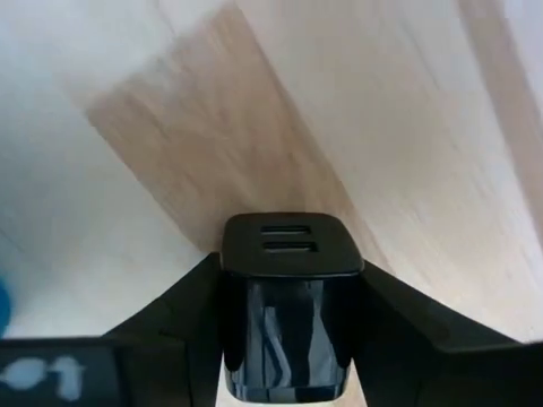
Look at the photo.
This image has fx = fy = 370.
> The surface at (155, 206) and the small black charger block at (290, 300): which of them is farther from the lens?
the surface at (155, 206)
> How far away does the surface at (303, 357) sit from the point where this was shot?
84 mm
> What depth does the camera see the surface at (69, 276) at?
109 mm
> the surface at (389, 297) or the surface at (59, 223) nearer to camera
the surface at (389, 297)
